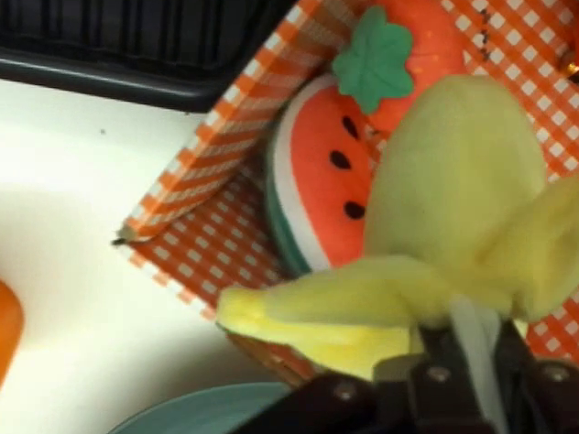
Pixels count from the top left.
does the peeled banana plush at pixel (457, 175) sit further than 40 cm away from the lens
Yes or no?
No

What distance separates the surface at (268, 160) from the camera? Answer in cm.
Approx. 27.5 cm

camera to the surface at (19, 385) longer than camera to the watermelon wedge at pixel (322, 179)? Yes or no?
Yes

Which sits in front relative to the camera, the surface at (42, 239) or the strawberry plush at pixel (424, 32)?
The strawberry plush at pixel (424, 32)

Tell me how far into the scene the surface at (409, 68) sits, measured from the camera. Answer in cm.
Approx. 25.6 cm

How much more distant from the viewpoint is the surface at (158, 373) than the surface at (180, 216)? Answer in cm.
Approx. 10.1 cm

